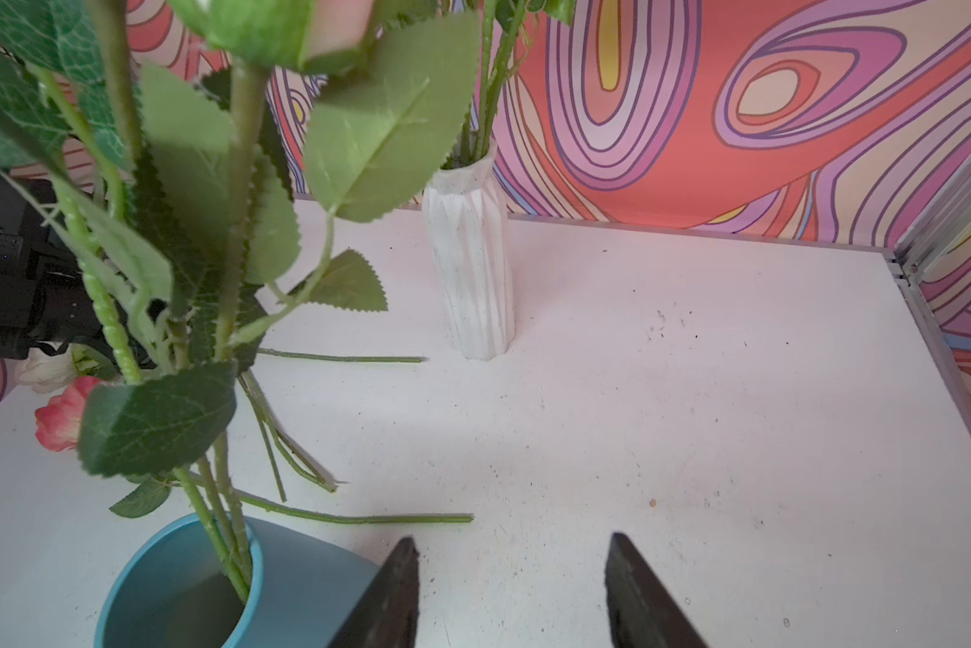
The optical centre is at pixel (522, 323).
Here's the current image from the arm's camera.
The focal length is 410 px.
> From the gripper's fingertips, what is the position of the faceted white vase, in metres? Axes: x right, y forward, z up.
(-0.040, 0.272, 0.141)
